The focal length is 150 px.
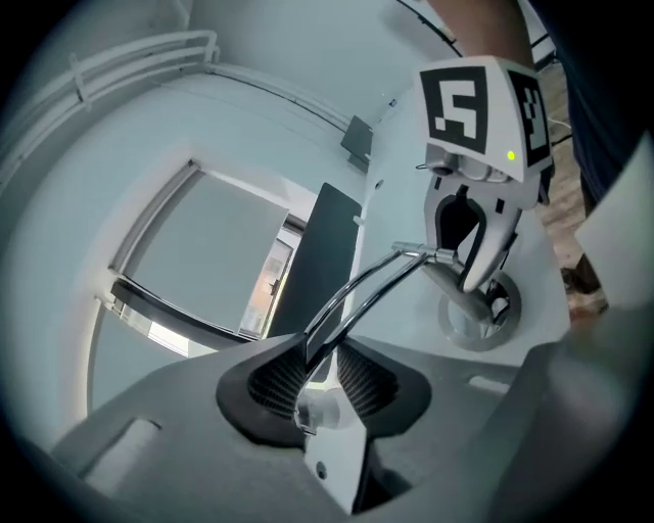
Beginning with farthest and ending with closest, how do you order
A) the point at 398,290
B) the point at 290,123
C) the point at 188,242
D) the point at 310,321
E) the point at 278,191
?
the point at 290,123 → the point at 278,191 → the point at 188,242 → the point at 310,321 → the point at 398,290

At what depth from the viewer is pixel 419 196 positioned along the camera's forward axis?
1.498ft

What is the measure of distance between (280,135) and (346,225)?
2.476ft

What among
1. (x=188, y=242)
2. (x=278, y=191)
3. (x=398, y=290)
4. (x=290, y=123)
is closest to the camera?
(x=398, y=290)

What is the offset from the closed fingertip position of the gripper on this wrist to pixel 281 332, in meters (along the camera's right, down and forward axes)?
(-0.143, 0.169, 0.325)

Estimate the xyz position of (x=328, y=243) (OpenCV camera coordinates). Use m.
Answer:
(0.011, -0.065, 0.610)

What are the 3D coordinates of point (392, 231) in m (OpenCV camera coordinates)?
(0.241, -0.102, 0.522)

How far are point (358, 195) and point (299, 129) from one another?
2.204ft

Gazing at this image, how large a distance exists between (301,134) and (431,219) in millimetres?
1168

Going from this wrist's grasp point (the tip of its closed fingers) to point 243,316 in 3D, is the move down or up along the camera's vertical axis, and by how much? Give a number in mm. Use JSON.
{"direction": "down", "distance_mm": 194}

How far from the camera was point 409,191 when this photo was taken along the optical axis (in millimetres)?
513

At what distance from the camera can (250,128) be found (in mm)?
717

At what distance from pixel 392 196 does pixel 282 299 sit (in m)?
0.594

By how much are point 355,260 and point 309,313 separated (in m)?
0.292

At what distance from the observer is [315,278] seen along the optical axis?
1.782 ft

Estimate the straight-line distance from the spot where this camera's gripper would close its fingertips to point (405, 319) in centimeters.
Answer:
32.2

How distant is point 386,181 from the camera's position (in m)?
0.688

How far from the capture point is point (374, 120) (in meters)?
1.233

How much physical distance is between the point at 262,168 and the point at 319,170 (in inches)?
13.42

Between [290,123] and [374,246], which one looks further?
[290,123]

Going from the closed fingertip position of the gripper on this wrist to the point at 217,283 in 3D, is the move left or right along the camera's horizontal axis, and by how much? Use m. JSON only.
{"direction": "left", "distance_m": 0.487}

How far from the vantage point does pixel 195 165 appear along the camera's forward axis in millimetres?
649

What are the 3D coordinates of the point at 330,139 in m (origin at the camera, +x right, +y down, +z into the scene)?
(0.039, -0.964, 1.050)

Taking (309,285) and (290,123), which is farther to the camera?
(290,123)

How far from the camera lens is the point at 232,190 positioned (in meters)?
0.748

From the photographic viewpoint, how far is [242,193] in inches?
30.43

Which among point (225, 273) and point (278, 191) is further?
point (278, 191)
